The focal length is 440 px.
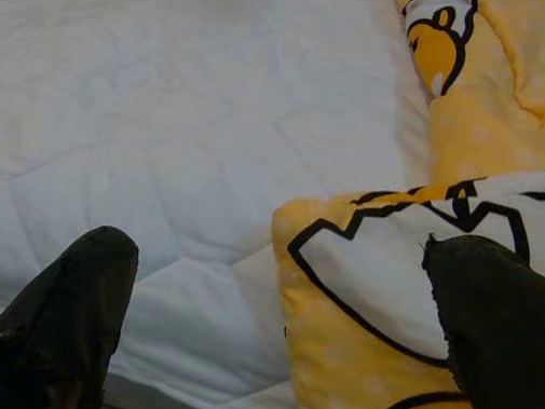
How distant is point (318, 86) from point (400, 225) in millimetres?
175

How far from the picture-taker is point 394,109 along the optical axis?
33.8 centimetres

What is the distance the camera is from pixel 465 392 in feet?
0.280

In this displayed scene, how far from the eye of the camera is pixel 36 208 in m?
0.313

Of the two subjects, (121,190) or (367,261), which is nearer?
(367,261)

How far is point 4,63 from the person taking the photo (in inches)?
16.64

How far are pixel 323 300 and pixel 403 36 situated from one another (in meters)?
0.279

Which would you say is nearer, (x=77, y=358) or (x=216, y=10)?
(x=77, y=358)

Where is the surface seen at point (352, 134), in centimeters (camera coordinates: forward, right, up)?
(32.5, 5.9, 5.2)

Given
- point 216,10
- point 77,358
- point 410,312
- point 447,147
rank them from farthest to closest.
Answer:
point 216,10
point 447,147
point 410,312
point 77,358

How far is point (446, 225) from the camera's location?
0.737ft

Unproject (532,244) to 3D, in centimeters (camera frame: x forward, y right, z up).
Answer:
(21.2, 12.5, -1.9)

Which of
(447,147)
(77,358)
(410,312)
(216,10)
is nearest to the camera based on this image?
(77,358)

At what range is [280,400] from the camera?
0.282m

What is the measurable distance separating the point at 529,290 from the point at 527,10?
338mm

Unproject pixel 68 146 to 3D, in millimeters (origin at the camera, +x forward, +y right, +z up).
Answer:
(343, -168, 48)

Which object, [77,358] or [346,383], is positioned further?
[346,383]

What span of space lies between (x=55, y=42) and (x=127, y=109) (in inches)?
6.18

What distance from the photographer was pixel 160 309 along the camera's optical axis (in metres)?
0.286

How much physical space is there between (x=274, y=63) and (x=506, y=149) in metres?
0.213

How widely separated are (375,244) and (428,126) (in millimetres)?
117

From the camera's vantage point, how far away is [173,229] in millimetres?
297

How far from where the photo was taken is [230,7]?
46.4 centimetres
